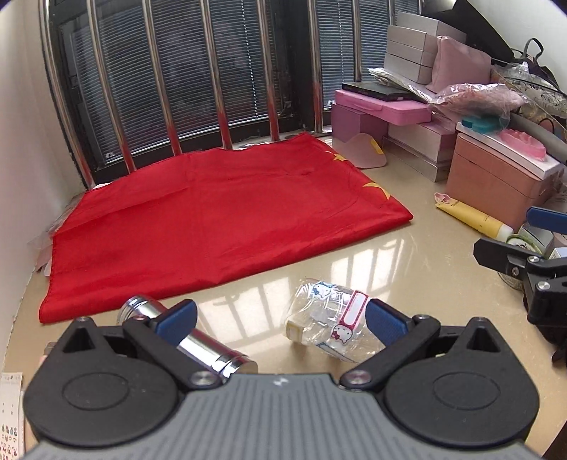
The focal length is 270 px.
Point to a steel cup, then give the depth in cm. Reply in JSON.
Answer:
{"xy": [207, 350], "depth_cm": 20.2}

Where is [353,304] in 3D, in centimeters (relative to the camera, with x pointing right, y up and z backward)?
(6.1, -5.9, -21.9)

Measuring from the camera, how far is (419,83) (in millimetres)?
517

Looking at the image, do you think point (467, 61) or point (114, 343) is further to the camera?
point (467, 61)

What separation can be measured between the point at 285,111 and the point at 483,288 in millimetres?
689

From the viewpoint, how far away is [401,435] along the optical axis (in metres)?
0.04

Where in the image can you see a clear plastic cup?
(328, 324)

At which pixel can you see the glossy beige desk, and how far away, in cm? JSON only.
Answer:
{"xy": [408, 269], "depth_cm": 32.2}

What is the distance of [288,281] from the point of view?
33.0cm

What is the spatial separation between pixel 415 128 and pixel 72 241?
2.432 ft

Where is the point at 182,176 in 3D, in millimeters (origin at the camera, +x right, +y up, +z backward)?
(-197, 118, -487)

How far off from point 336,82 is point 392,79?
0.19 metres

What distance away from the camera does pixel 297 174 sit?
1.693 feet

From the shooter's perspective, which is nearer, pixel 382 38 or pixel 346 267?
pixel 346 267

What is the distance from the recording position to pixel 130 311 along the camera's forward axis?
23.5 centimetres

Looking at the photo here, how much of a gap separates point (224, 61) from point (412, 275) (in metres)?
0.65

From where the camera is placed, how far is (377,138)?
1.983 feet

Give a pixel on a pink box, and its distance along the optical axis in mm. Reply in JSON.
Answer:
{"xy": [496, 177], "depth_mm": 318}

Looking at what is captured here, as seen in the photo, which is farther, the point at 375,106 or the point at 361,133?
the point at 361,133

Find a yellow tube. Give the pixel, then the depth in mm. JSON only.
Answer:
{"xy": [471, 216], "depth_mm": 363}

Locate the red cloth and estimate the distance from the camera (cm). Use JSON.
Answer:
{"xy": [213, 219], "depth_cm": 40.7}

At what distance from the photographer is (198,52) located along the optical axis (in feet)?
1.69

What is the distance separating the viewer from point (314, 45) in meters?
0.55
